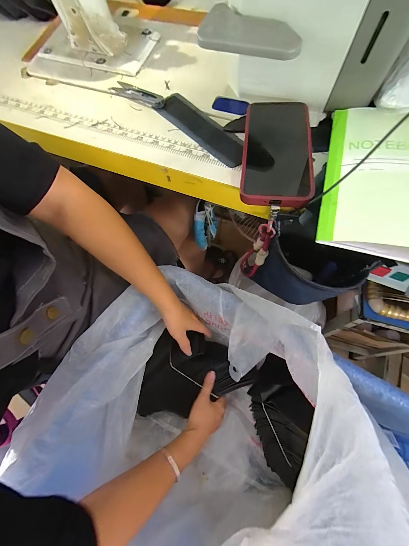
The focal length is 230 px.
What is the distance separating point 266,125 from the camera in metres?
0.35

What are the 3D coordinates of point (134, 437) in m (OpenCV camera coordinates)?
(-0.147, 0.343, 0.481)

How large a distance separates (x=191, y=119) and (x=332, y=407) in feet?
1.28

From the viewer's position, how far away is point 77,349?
0.36 meters

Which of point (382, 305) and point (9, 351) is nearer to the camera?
point (9, 351)

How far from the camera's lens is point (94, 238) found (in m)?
0.30

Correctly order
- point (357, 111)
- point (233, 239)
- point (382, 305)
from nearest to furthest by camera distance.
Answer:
point (357, 111) < point (382, 305) < point (233, 239)

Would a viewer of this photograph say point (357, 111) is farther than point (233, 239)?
No

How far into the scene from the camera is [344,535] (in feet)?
0.43

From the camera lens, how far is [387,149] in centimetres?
25.0

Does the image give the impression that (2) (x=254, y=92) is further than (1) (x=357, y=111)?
Yes

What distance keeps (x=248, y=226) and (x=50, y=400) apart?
1.723 feet

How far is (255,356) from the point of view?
0.35 metres

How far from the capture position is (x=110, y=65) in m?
0.38

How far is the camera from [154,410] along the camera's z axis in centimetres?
50.2

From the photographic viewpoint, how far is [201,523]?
41.4 centimetres

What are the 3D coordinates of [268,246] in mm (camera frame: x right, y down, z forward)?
(88, -37, 317)

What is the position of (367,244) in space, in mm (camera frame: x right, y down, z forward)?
(150, -26, 212)

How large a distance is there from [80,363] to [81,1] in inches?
20.56

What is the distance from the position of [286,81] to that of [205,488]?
72.5cm

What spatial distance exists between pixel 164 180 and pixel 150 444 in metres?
0.52

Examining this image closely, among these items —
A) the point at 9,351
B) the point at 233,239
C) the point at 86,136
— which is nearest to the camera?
the point at 9,351

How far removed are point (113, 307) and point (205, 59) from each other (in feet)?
1.39
